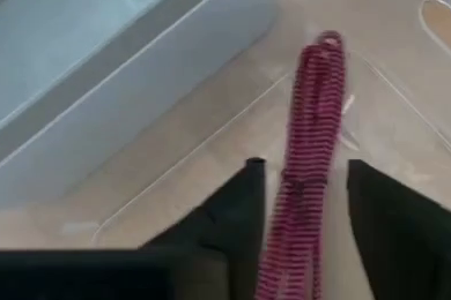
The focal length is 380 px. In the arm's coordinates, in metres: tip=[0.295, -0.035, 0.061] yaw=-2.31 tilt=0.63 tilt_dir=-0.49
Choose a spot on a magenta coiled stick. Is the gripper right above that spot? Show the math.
Magenta coiled stick: at (304, 166)
Where the gripper would land: (314, 182)
Offset right in the picture ≈ -0.003 m
Offset up in the picture ≈ 0.007 m
Picture right, in the arm's axes = (cos(yaw), sin(yaw)) = (cos(-2.31), sin(-2.31)) = (-0.674, -0.739)
Picture up, in the arm's axes = (-sin(yaw), cos(yaw)) = (0.739, -0.674)
Move = offset right × picture right + offset up × picture up = -0.003 × (-0.674, -0.739) + 0.007 × (0.739, -0.674) = (0.007, -0.003) m
New position = tip + move = (0.295, -0.035) + (0.007, -0.003) = (0.302, -0.038) m
Length of the move = √(0.007² + (-0.003)²) = 0.008 m
Lined up (within 0.02 m)? 0.008 < 0.02, so yes
